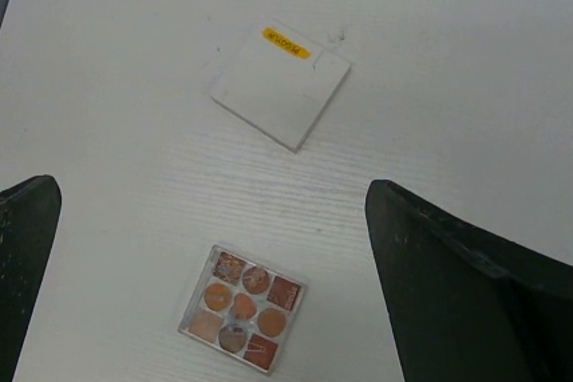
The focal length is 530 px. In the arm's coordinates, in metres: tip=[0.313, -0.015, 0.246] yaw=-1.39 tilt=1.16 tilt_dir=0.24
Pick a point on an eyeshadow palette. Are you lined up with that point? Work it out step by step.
Eyeshadow palette: at (241, 311)
Spot straight below the gripper: (269, 241)
Error right in the picture ≈ -0.019 m
Error up in the picture ≈ -0.047 m
Picture right, in the arm's axes = (cos(yaw), sin(yaw)) = (cos(-1.39), sin(-1.39)) = (0.180, -0.984)
Picture up, in the arm's axes = (-sin(yaw), cos(yaw)) = (0.984, 0.180)
Move = error right × picture right + error up × picture up = -0.019 × (0.180, -0.984) + (-0.047) × (0.984, 0.180) = (-0.050, 0.010) m
Target = tip + move = (0.313, -0.015) + (-0.050, 0.010) = (0.263, -0.005) m
Length of the move = √((-0.050)² + 0.010²) = 0.051 m
Lined up (within 0.02 m)? 0.051 ≥ 0.02, so no
